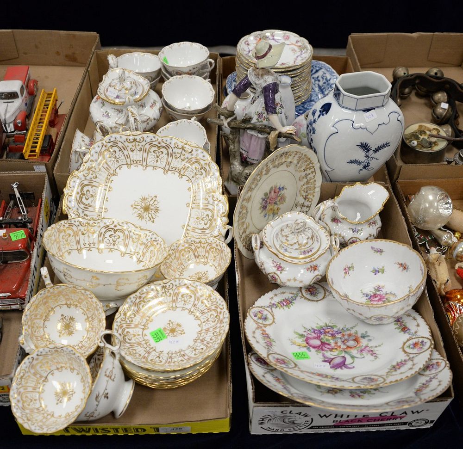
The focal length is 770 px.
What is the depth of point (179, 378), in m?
1.01
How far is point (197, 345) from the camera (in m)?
1.04
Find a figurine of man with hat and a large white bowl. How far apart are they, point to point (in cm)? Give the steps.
Figurine of man with hat: at (261, 101), depth ≈ 118.4 cm
Large white bowl: at (103, 255), depth ≈ 112.0 cm
Gap across the image ≈ 32.9 cm
Depth gap = 118.4 - 112.0 = 6.4 cm
Straight-line distance = √(gap across the image² + depth gap²) = √(32.9² + 6.4²) = 33.5 cm
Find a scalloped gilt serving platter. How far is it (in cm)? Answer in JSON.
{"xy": [150, 187], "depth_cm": 120.5}
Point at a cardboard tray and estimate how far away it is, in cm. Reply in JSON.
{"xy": [316, 417], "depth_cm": 101.2}
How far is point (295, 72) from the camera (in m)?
1.34
